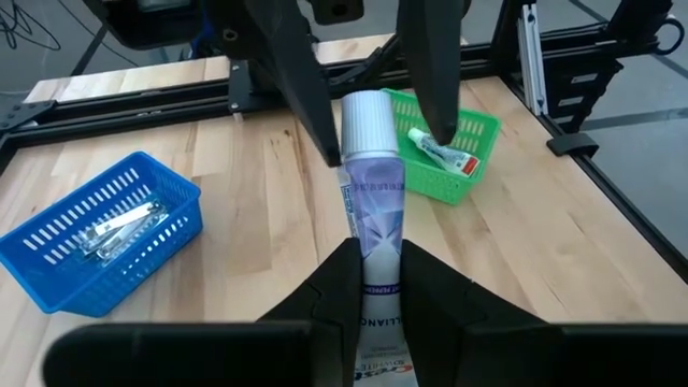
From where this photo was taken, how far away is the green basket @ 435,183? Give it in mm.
374 mm
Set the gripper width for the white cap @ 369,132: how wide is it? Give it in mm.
14 mm
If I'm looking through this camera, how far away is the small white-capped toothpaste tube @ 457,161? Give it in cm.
40.2 cm
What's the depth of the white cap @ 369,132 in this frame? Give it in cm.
9.3 cm
